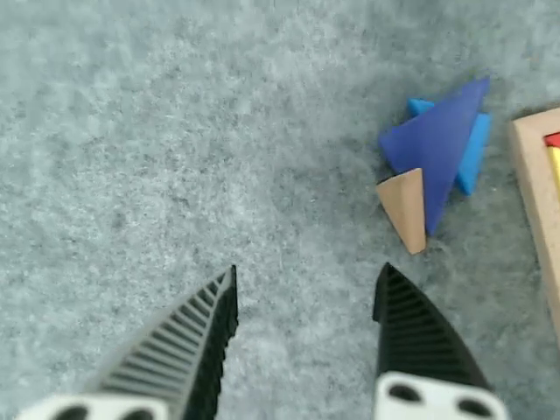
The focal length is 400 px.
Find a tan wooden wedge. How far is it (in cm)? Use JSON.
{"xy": [404, 206], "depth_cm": 15.5}
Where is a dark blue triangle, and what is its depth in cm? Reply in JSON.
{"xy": [433, 144], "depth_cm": 15.3}
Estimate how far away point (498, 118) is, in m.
0.169
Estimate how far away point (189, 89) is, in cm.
16.7
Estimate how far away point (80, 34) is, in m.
0.168
